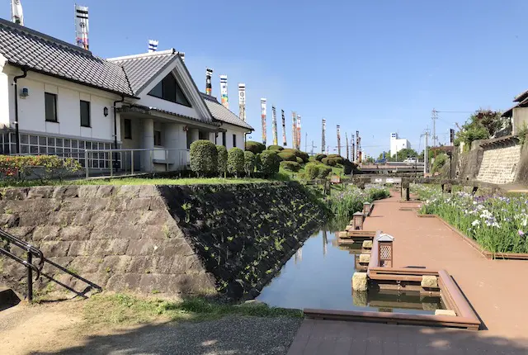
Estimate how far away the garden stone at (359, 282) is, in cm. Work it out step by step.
Edge pixels: (359, 271), (359, 291)
True size ≈ 38.4 cm
Size in the image = 291 - 271 = 20 px
Focal length ≈ 380 px
Distance from the camera = focal length * true size / size in the image = 380 * 38.4 / 20 = 729.6 cm
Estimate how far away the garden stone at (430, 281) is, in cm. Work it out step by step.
Edge pixels: (420, 281), (437, 281)
True size ≈ 32.2 cm
Size in the image = 437 - 420 = 17 px
Distance from the camera = focal length * true size / size in the image = 380 * 32.2 / 17 = 719.8 cm
